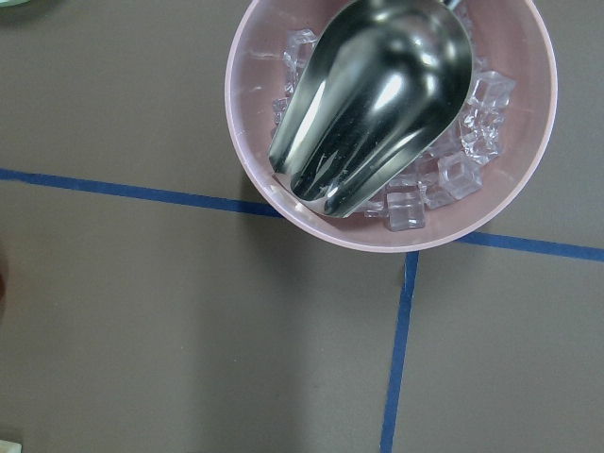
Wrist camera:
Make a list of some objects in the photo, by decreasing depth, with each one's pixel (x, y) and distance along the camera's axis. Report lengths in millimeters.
- clear ice cube: [279, 106], 332 mm
- clear ice cube: [292, 76], 328 mm
- clear ice cube: [300, 43], 320 mm
- clear ice cube: [375, 207], 313 mm
- clear ice cube: [427, 167], 313 mm
- clear ice cube: [433, 195], 313 mm
- clear ice cube: [406, 209], 311 mm
- clear ice cube: [480, 63], 310 mm
- clear ice cube: [448, 142], 308 mm
- clear ice cube: [472, 116], 305 mm
- clear ice cube: [460, 176], 305 mm
- clear ice cube: [481, 146], 305 mm
- clear ice cube: [490, 89], 303 mm
- pink bowl: [514, 39], 286 mm
- metal scoop: [384, 79], 277 mm

